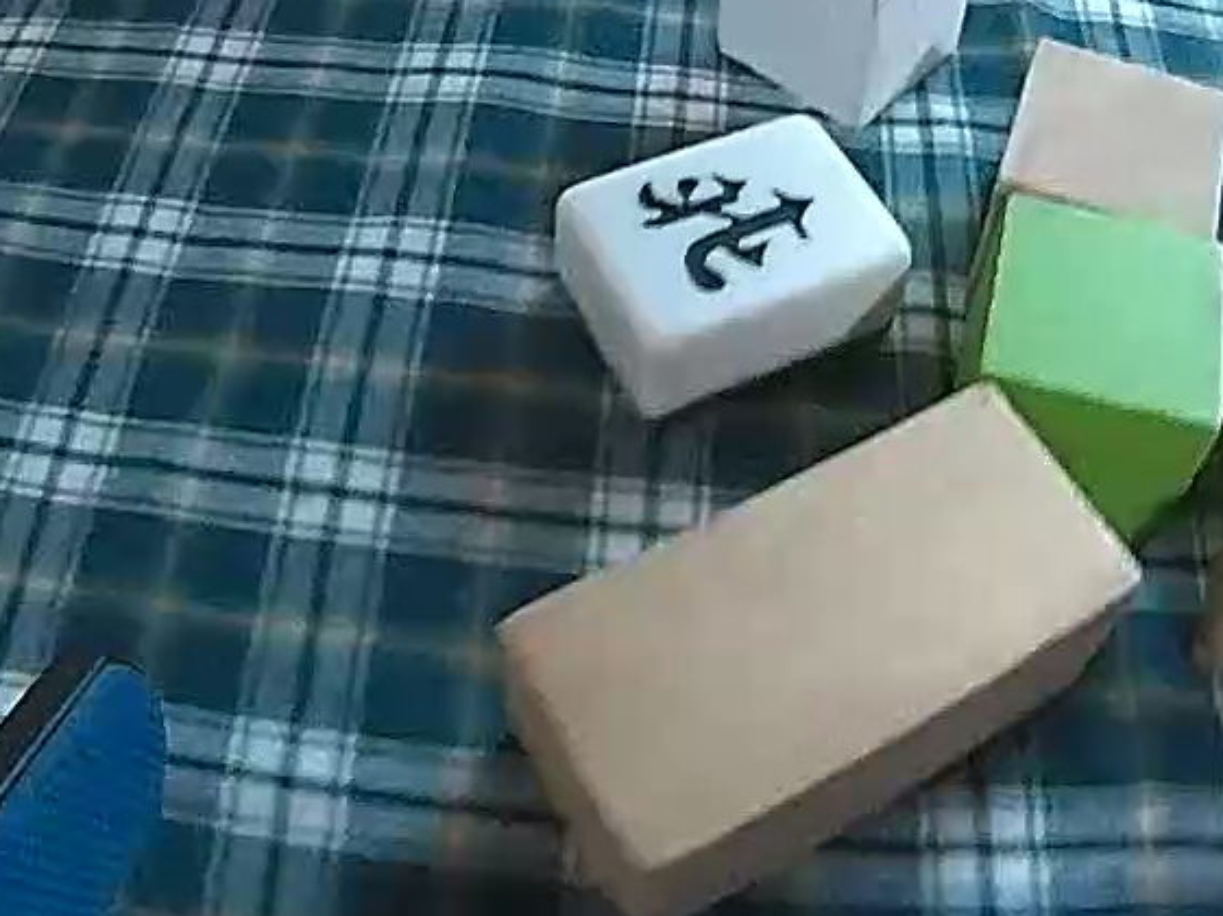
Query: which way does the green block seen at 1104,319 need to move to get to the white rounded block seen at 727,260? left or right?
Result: Left
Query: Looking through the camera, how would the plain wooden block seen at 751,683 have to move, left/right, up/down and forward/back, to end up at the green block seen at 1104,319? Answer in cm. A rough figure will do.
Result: Right: 4 cm, up: 3 cm, forward: 3 cm
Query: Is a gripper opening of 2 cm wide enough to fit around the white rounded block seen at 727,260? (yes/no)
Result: No
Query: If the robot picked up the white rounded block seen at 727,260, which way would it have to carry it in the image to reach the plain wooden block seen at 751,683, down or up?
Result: Down
